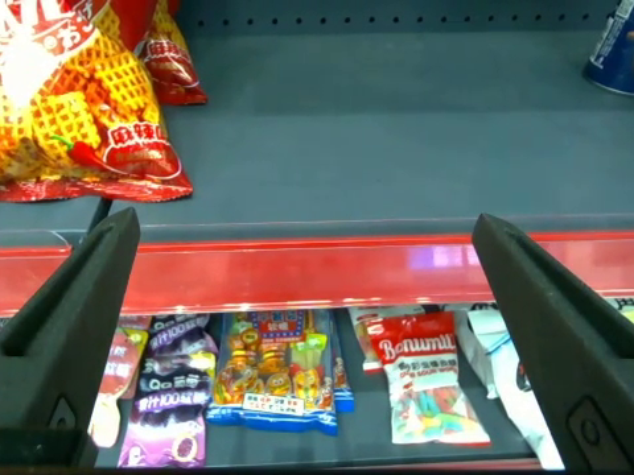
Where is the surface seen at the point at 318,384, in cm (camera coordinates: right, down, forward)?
(0.2, 19.9, 58.2)

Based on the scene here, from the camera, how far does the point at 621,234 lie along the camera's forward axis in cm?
24.8

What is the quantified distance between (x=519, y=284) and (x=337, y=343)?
539 millimetres

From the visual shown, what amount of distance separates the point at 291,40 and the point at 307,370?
0.414m

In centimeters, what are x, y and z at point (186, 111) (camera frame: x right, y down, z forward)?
(-10.5, -10.2, 34.1)

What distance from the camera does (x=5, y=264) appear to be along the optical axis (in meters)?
0.219

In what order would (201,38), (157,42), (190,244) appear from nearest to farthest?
(190,244) < (157,42) < (201,38)

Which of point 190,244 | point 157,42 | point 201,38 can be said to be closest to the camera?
point 190,244

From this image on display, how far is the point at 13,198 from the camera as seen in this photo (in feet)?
0.794

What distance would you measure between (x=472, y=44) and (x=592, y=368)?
1.474 ft

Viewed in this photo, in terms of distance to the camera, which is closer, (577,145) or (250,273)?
(250,273)

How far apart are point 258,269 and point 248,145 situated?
11.5 centimetres

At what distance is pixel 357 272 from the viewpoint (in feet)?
0.788

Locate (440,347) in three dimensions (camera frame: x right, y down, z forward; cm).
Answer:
(17.7, 16.0, 63.9)

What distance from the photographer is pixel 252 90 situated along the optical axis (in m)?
0.370

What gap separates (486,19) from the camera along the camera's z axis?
480 millimetres

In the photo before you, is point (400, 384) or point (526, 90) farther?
point (400, 384)

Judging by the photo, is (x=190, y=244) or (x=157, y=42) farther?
(x=157, y=42)

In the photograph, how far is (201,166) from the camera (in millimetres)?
289

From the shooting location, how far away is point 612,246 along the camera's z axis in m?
0.248

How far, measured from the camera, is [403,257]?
23.9cm

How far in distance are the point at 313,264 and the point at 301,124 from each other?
0.462ft

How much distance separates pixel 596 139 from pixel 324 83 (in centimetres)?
21.3
